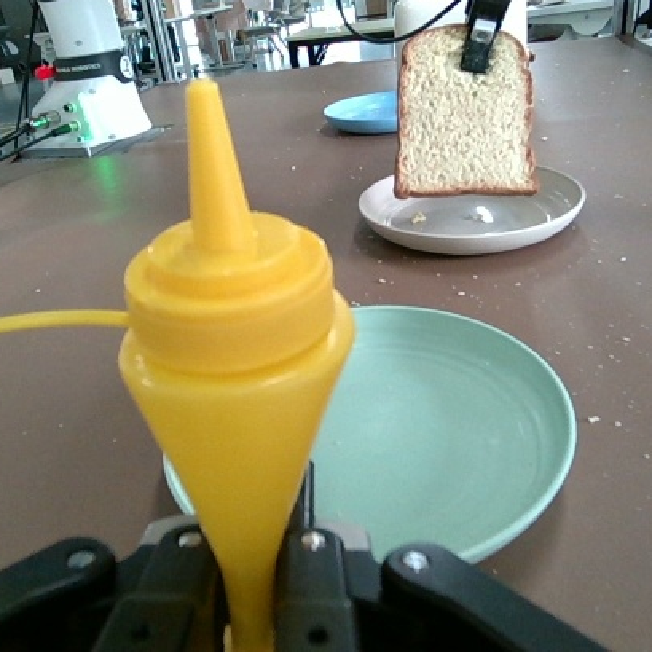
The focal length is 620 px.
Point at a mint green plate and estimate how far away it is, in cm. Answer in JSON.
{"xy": [447, 440], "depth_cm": 30.8}
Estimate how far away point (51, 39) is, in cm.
100.3
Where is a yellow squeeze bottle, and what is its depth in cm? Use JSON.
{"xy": [235, 348], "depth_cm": 9.7}
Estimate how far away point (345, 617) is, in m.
0.09
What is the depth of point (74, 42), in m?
0.98
